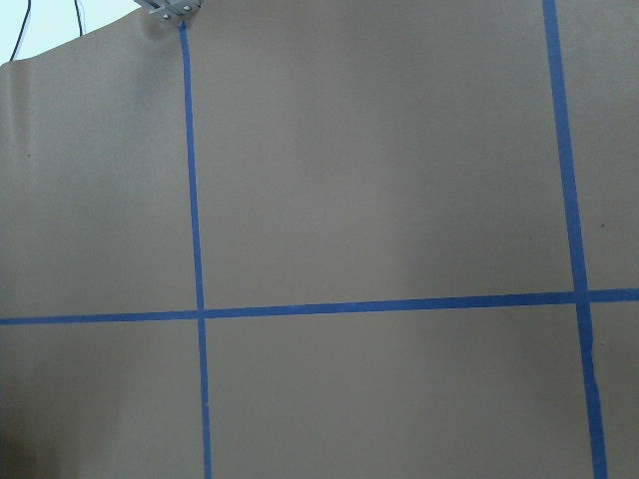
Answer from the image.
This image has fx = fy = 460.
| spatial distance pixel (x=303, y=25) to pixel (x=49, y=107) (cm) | 42.4 |
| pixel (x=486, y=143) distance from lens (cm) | 41.7 |
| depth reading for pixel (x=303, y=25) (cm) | 50.4 |
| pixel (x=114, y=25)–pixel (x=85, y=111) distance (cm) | 12.5 |
